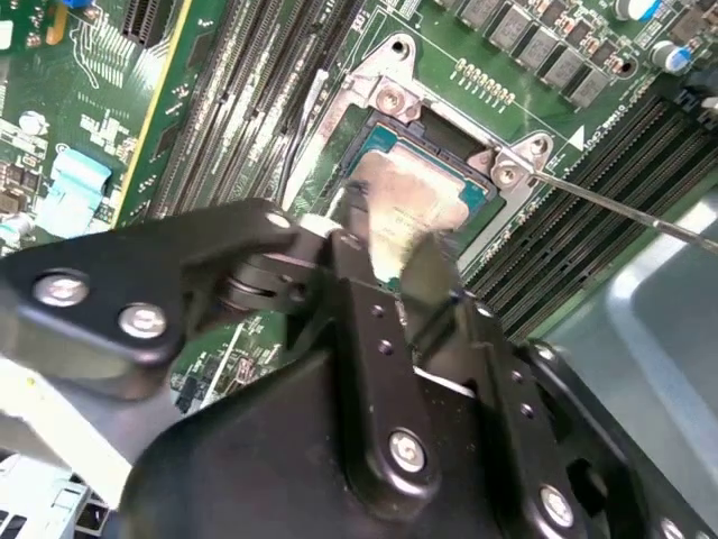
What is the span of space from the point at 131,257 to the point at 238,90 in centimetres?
8.4

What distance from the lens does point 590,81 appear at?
0.428 feet

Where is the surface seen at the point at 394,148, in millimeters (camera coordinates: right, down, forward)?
(12, -38, 144)

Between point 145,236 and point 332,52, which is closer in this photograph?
point 145,236

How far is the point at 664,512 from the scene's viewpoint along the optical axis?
0.081 metres

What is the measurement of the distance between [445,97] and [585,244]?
0.077 metres

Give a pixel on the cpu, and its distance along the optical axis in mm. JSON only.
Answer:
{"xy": [426, 197], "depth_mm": 151}

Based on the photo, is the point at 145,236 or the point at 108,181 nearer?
the point at 145,236

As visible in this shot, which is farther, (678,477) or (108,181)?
(108,181)

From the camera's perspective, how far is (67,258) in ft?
0.221

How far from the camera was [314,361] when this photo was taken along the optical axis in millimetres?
78

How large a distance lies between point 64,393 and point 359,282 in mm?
54

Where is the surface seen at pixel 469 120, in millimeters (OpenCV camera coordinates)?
(36, -47, 142)

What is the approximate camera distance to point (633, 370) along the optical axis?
154 millimetres

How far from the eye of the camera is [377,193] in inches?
5.98

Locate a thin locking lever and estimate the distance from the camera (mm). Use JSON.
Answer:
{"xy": [628, 215], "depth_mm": 110}

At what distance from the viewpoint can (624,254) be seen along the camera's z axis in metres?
0.171

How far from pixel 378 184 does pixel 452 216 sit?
2.8 cm

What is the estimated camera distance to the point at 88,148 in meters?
0.153
